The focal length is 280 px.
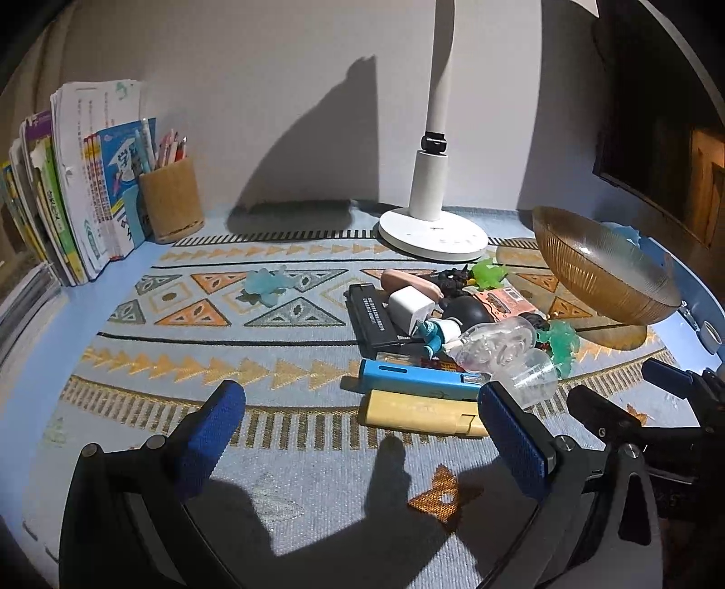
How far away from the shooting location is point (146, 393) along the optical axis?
15.6 cm

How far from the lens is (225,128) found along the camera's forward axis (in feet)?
1.134

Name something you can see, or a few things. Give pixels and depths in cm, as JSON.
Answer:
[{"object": "wooden pen holder", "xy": [170, 202], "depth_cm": 32.4}, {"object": "white charger plug", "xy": [410, 308], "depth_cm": 21.0}, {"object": "patterned cloth", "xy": [190, 363], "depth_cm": 18.5}, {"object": "blue bar", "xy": [417, 378], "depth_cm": 16.0}, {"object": "cream-yellow bar", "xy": [422, 415], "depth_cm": 15.3}, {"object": "black battery pack", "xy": [369, 317], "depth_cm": 22.0}]

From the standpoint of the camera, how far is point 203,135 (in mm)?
346

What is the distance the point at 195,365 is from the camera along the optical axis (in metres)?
0.184

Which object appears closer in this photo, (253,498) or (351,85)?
(253,498)

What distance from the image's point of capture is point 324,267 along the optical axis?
0.302 metres

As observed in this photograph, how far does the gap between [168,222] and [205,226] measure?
0.069 metres

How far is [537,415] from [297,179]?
44.5cm

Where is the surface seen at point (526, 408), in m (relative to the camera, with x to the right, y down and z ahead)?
(0.121, 0.077, 0.164)

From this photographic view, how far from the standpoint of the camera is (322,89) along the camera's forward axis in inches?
12.83

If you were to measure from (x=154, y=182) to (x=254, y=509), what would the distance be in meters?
0.414

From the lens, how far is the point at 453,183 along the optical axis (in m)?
0.427

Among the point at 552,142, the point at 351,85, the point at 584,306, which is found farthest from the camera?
the point at 552,142

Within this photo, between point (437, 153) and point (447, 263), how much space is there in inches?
6.33

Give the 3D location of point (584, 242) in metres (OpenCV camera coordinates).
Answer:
(0.400, -0.106, 0.367)

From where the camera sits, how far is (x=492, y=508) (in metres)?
0.111

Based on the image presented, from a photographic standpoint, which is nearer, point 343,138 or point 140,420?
point 140,420
